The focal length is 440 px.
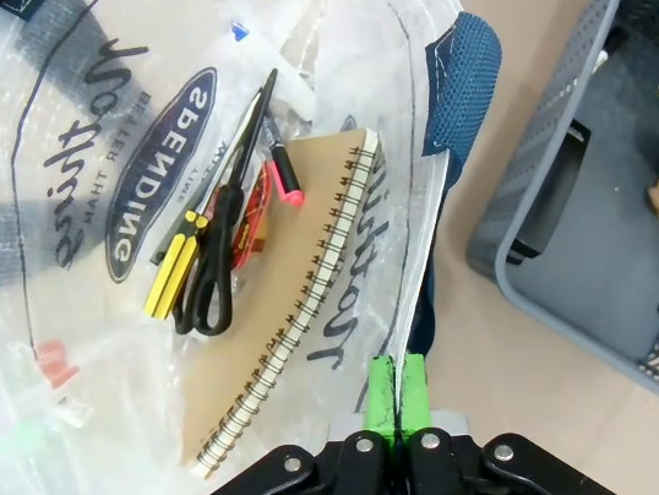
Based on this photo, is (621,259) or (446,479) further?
(621,259)

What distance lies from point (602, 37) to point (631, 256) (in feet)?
0.719

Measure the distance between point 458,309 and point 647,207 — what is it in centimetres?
21.6

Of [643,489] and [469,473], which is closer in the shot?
[469,473]

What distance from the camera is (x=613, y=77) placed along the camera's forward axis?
339 mm

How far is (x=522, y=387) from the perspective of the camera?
36.2cm

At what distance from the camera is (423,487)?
0.259 ft

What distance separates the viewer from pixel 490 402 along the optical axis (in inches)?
14.23

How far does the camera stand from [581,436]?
1.197ft

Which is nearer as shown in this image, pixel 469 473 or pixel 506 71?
pixel 469 473

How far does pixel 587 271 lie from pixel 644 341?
0.331ft

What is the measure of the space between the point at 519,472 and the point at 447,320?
0.942 feet

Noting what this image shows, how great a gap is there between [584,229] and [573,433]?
0.203m

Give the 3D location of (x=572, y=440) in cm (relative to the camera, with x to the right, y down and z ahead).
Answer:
(24.2, 19.2, 36.4)

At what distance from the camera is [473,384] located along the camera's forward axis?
0.361m

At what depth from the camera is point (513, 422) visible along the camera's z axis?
362 millimetres

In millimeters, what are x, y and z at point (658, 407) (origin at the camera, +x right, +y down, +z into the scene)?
(362, 174, 367)

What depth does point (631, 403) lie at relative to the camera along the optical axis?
36.6cm

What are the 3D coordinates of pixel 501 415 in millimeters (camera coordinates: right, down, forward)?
(157, 153, 362)

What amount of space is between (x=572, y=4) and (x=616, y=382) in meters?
0.393

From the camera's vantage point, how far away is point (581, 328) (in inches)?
13.52
